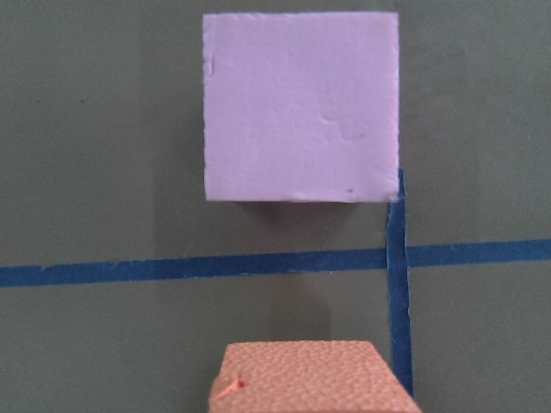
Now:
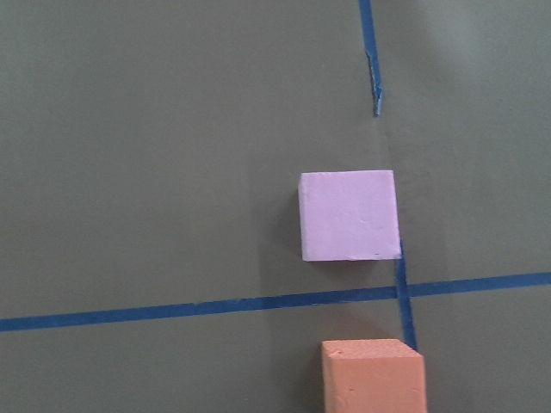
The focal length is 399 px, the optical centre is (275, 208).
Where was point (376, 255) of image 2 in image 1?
[349, 194]
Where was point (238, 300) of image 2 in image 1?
[114, 263]
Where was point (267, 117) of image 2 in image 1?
out of view
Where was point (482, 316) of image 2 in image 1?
[526, 303]
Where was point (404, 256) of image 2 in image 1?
[403, 198]
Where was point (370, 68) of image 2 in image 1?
out of view
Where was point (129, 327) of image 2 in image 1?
out of view
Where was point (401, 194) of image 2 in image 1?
[408, 89]
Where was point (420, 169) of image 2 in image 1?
[446, 43]
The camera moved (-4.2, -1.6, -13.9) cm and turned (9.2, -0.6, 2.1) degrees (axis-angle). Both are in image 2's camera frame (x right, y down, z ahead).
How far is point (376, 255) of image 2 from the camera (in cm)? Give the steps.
Match in image 1: (349, 194)
Lens distortion: small
Corrected for the turn = (349, 194) rotated by (-9.2, 0.6, -2.1) degrees = (354, 256)
Shift in x = 354 − 376 = -22 px
Pixels from centre = 354 − 275 = 79 px
Depth = (focal length × move right − pixels from centre × move ahead) ÷ shift = (399 × (-4.2) − 79 × (-13.9)) ÷ (-22) = (-1675.8 − (-1098.1)) ÷ (-22) = -577.7 ÷ (-22) = 26.3 cm
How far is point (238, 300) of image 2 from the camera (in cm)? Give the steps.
Match in image 1: (114, 263)
Lens distortion: small
Corrected for the turn = (114, 263) rotated by (-9.2, 0.6, -2.1) degrees = (116, 336)
Shift in x = 116 − 238 = -122 px
Pixels from centre = 116 − 275 = -159 px
Depth = (focal length × move right − pixels from centre × move ahead) ÷ shift = (399 × (-4.2) − (-159) × (-13.9)) ÷ (-122) = (-1675.8 − 2210.1) ÷ (-122) = -3885.9 ÷ (-122) = 31.9 cm
